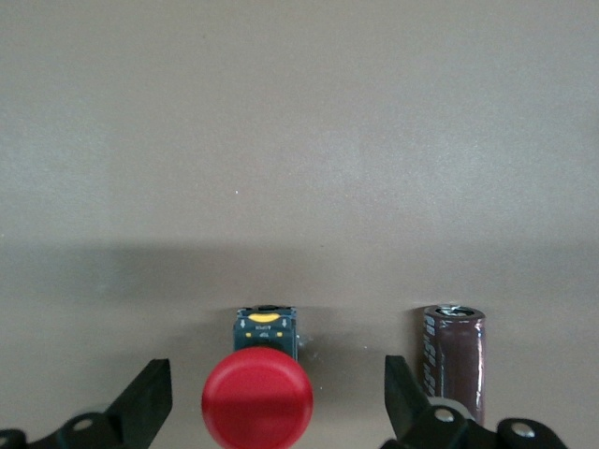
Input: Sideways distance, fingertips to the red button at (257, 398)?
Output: 0.5cm to the left
